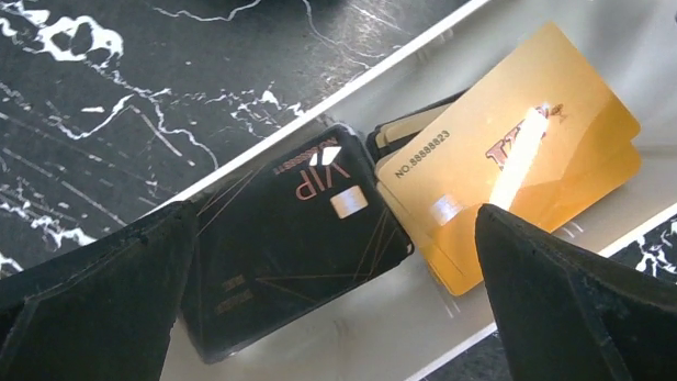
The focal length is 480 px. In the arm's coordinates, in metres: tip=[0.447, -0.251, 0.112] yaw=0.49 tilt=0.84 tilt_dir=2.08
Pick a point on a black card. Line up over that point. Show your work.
Black card: at (295, 242)
Spot straight below the gripper: (334, 205)
Offset right in the picture: about -0.014 m
Offset up in the picture: about -0.014 m
Picture right, in the arm's axes = (cos(yaw), sin(yaw)) = (cos(0.49), sin(0.49)) = (0.882, 0.471)
Picture up, in the arm's axes = (-sin(yaw), cos(yaw)) = (-0.471, 0.882)
Move = offset right * picture right + offset up * picture up = -0.014 * (0.882, 0.471) + (-0.014) * (-0.471, 0.882) = (-0.006, -0.019) m
Target = tip + move = (0.447, -0.251) + (-0.006, -0.019) = (0.441, -0.270) m
Distance to move = sqrt((-0.006)^2 + (-0.019)^2) = 0.01992 m
Lined up to begin with (within 0.02 m)? 0.01992 < 0.02, so yes
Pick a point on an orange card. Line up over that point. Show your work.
Orange card: at (509, 165)
Spot straight below the gripper: (334, 205)
Offset right in the picture: about 0.064 m
Offset up in the picture: about 0.014 m
Picture right, in the arm's axes = (cos(yaw), sin(yaw)) = (cos(0.49), sin(0.49)) = (0.882, 0.471)
Picture up, in the arm's axes = (-sin(yaw), cos(yaw)) = (-0.471, 0.882)
Move = offset right * picture right + offset up * picture up = 0.064 * (0.882, 0.471) + 0.014 * (-0.471, 0.882) = (0.050, 0.042) m
Target = tip + move = (0.447, -0.251) + (0.050, 0.042) = (0.497, -0.209) m
Distance to move = sqrt(0.050^2 + 0.042^2) = 0.065 m
Lined up to begin with (within 0.02 m)? 0.065 >= 0.02, so no
